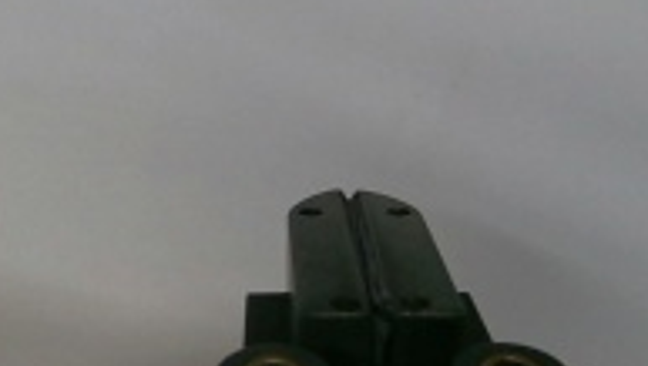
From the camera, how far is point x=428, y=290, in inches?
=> 3.2
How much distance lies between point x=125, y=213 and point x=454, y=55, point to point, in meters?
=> 0.082
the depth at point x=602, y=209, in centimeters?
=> 16.7
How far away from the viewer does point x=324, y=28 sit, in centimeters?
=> 16.9
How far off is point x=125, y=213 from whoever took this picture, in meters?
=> 0.157
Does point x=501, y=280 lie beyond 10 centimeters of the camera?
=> Yes.
